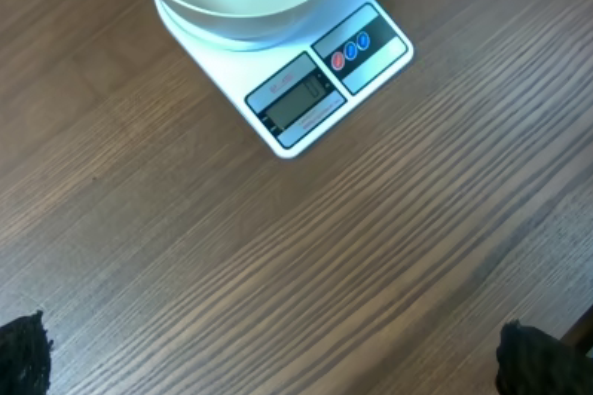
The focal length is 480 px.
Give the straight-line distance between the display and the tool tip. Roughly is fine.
0.31 meters.
